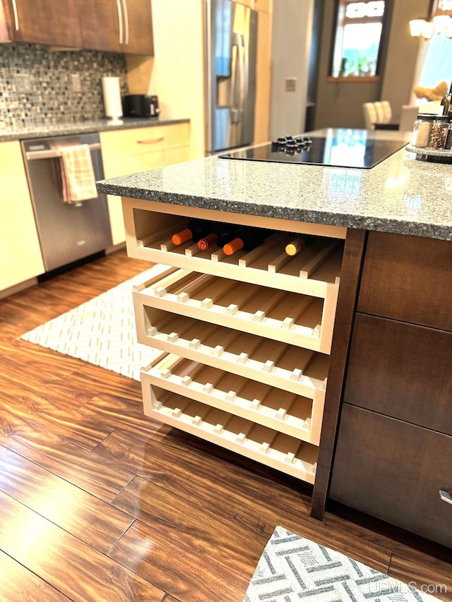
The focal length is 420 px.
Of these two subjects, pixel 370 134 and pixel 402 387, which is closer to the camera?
pixel 402 387

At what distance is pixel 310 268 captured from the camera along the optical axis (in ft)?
3.21

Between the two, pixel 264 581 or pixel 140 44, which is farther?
pixel 140 44

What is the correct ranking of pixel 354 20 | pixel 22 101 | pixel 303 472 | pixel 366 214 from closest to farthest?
pixel 366 214
pixel 303 472
pixel 22 101
pixel 354 20

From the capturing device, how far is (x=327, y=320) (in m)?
0.94

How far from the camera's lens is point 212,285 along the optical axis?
1.25 metres

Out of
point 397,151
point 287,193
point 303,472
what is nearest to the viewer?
point 287,193

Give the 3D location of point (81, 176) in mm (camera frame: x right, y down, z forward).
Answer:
(-869, -748, 2523)

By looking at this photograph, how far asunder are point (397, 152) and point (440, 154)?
0.41m

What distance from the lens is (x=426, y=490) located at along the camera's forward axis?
97cm

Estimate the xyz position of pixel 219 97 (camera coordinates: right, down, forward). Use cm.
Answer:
(-5, -167, 342)

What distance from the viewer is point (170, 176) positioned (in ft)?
3.82

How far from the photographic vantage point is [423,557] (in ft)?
3.52

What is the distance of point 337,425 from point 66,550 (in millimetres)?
763

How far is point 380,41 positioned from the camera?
6.09 meters

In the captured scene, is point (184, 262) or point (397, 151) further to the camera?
point (397, 151)

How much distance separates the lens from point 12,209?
2.30m

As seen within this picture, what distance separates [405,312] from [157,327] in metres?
0.72

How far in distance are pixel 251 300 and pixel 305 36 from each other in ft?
13.5

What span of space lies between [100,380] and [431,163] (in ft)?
4.81

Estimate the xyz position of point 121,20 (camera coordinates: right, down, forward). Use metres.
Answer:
(-0.74, -1.99, 2.97)

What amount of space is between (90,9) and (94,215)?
52.1 inches

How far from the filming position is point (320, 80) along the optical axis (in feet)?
21.7
